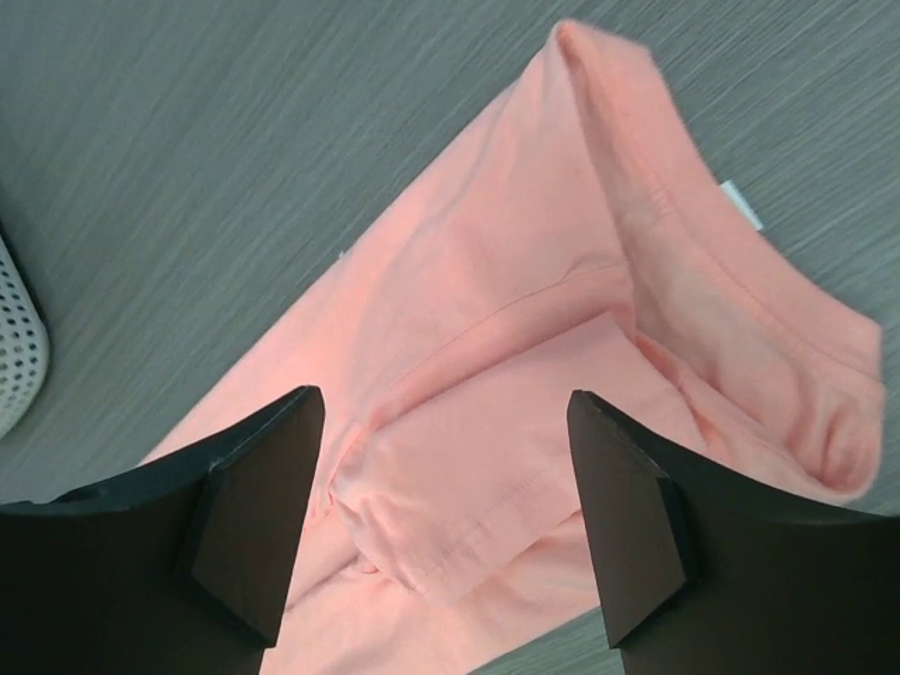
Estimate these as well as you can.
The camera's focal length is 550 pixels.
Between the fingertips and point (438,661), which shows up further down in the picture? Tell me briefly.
In the picture, point (438,661) appears further down.

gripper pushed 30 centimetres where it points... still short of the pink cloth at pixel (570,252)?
No.

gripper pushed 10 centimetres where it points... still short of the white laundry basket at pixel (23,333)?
Yes.

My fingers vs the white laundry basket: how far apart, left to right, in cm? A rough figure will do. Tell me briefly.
Looks like 34 centimetres to the left.

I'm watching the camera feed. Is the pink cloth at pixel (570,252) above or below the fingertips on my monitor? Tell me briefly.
In the picture, the pink cloth at pixel (570,252) is above the fingertips.

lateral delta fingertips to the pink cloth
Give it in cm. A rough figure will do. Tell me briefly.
From here, 6 centimetres to the right.

